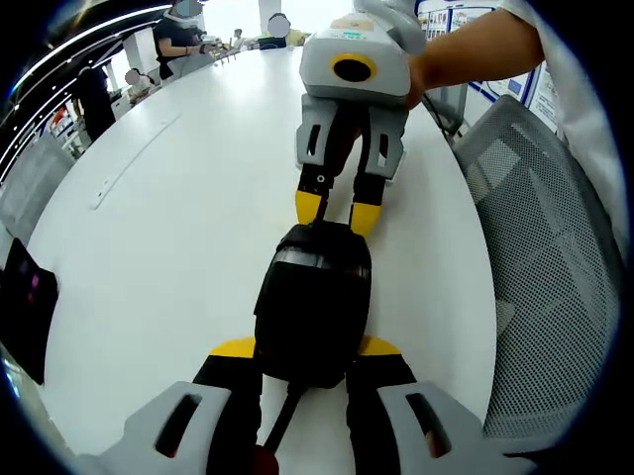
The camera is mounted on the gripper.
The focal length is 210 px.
<question>distance camera pixel <315, 84>
Report lengths in m. Round it. Reply in plain English.</question>
<answer>Roughly 0.11 m from the viewpoint.</answer>
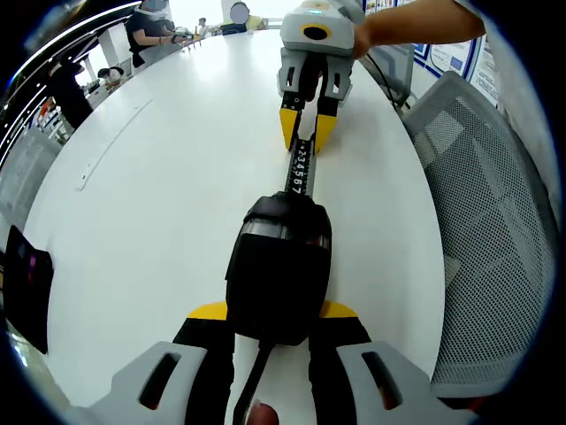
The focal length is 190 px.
<question>distance camera pixel <138, 318>
Report lengths in m. Round it. Reply in plain English.</question>
<answer>Roughly 0.13 m from the viewpoint.</answer>
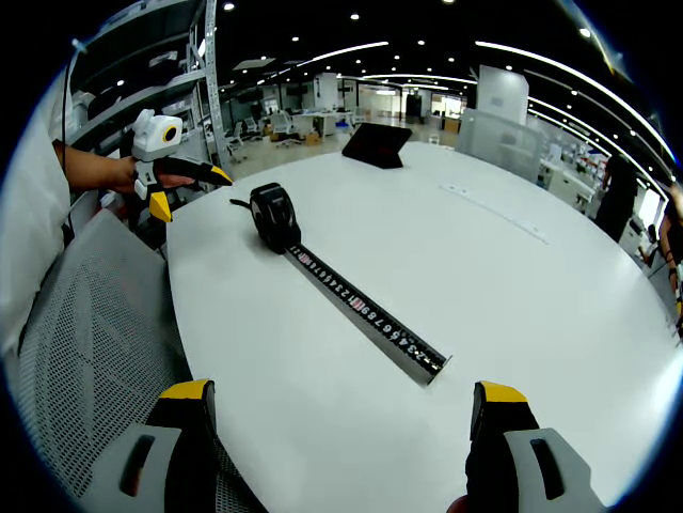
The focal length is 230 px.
<question>distance camera pixel <426, 196>
Report lengths in m. Round it. Reply in plain English.</question>
<answer>Roughly 0.42 m from the viewpoint.</answer>
